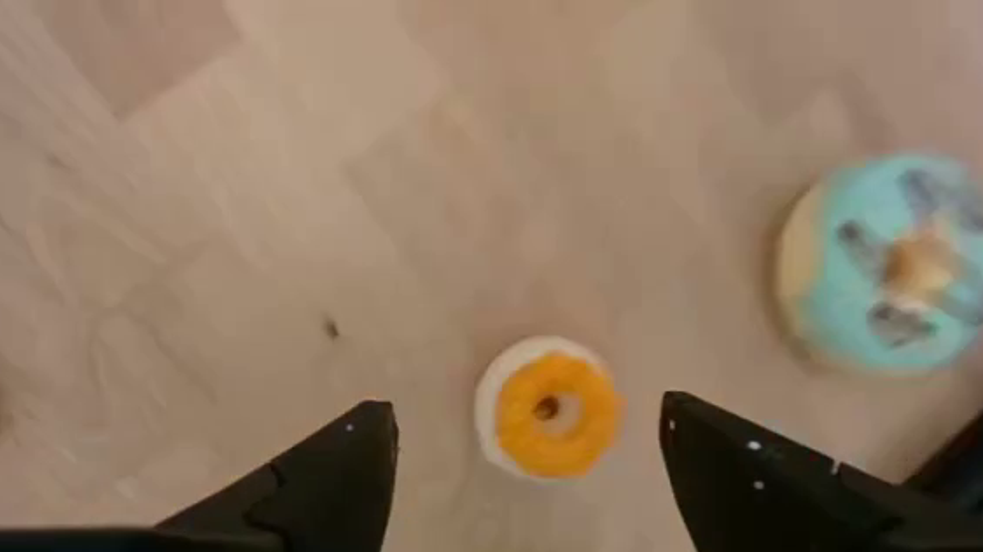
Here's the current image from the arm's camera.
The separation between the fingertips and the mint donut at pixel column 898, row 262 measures 15.1cm.
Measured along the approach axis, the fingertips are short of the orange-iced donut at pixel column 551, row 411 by 6.5cm.
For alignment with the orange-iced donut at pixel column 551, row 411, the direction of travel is right.
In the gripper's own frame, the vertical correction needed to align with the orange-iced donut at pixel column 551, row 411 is 3.7cm down.
